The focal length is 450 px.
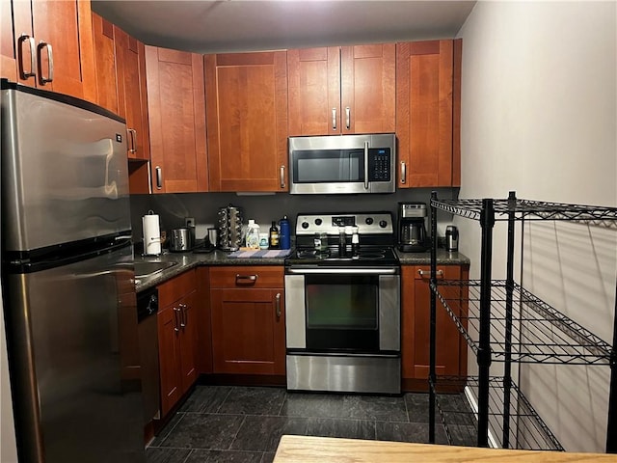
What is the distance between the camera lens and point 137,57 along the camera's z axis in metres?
2.85

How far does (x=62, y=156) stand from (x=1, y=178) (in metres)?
0.21

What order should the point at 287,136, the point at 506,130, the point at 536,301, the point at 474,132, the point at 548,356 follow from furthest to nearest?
the point at 287,136 → the point at 474,132 → the point at 506,130 → the point at 536,301 → the point at 548,356

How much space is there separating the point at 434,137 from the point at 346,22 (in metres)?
0.96

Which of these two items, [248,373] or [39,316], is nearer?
[39,316]

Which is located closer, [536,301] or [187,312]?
[536,301]

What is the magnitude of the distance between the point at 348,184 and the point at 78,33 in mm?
1805

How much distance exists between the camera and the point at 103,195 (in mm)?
1628

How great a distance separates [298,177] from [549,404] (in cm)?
204

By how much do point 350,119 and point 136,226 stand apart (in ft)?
5.66

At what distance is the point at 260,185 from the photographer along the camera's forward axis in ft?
10.6

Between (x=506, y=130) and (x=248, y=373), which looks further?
(x=248, y=373)

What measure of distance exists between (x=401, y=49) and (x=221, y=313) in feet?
7.05

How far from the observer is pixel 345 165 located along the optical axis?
3.08 meters

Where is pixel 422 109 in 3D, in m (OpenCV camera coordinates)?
(0.77, -0.83, 3.04)

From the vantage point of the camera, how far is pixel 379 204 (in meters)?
3.44

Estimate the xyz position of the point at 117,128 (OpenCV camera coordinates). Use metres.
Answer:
(-0.76, -0.41, 1.77)

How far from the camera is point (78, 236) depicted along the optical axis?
1.47m

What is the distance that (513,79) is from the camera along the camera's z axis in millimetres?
2014

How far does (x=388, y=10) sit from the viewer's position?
108 inches

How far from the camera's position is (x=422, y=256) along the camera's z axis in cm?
296

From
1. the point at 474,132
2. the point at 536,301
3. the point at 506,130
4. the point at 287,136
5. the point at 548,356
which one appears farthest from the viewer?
the point at 287,136

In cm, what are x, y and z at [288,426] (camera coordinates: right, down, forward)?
(-11, 113, 259)
